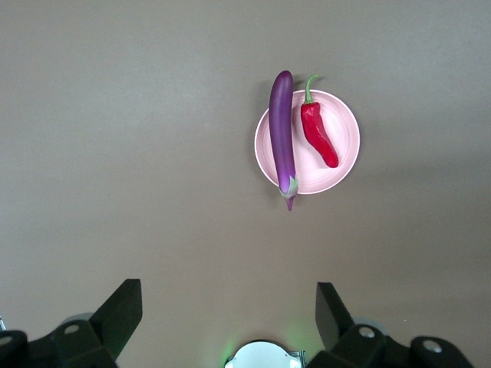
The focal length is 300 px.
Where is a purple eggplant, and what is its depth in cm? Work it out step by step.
Position in the image: (281, 91)
Opposite edges: (279, 74), (286, 200)
Size in the image = sqrt((286 - 279)^2 + (200 - 74)^2) = 126 px
Real size: about 23.1 cm
Distance = focal length * real size / size in the image = 300 * 23.1 / 126 = 55.0 cm
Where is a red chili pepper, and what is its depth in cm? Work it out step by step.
Position in the image: (316, 134)
Opposite edges: (306, 85), (325, 163)
Size in the image = sqrt((325 - 306)^2 + (163 - 85)^2) = 80 px
Real size: about 14.9 cm
Distance = focal length * real size / size in the image = 300 * 14.9 / 80 = 55.9 cm
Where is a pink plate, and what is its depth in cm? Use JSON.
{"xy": [316, 176], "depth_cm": 60.0}
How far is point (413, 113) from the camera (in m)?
0.565
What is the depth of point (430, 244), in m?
0.628
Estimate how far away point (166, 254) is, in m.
0.675
